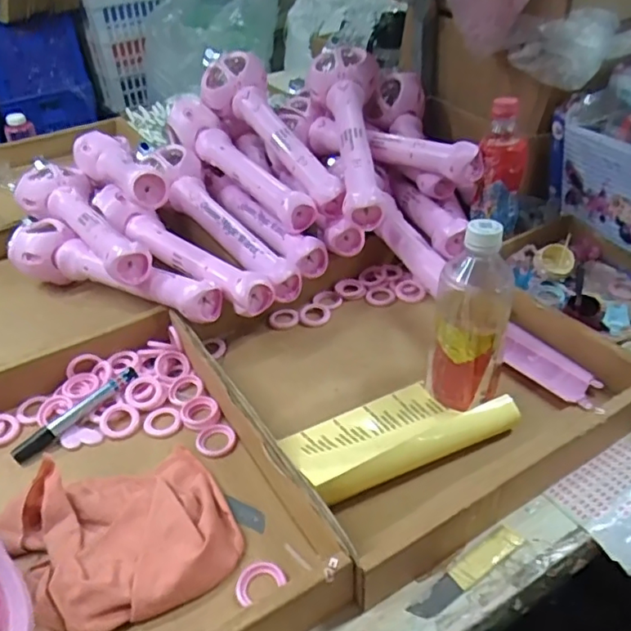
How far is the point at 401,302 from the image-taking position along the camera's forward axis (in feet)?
2.329

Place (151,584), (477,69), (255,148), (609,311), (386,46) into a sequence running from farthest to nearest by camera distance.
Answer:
(386,46) → (255,148) → (477,69) → (609,311) → (151,584)

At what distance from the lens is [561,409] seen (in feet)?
1.821

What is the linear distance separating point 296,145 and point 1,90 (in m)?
1.774

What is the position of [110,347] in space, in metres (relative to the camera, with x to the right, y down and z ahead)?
(-0.226, 0.036, 0.634)

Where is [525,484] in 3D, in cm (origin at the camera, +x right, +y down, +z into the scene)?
(17.1, 13.7, 46.6)

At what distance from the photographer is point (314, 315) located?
2.301 feet

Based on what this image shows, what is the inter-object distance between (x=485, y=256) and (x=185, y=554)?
1.118 feet

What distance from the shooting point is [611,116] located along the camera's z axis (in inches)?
27.03

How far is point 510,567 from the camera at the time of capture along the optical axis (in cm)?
44.0

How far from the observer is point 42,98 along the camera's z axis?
2090 mm

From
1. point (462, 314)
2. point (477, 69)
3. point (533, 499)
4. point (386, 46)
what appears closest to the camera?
point (533, 499)

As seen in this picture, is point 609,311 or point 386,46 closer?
point 609,311

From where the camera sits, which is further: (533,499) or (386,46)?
(386,46)

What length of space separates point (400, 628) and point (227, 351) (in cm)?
34.5

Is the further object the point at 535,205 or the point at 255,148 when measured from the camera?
the point at 255,148

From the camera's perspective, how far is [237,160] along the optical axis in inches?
29.98

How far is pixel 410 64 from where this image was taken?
90.4cm

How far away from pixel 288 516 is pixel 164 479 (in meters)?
0.115

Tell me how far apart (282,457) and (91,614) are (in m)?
0.175

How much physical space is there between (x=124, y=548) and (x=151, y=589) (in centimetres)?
4.6

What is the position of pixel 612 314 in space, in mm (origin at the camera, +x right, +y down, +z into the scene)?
(340, -1, 656)

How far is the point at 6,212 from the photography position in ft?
3.119
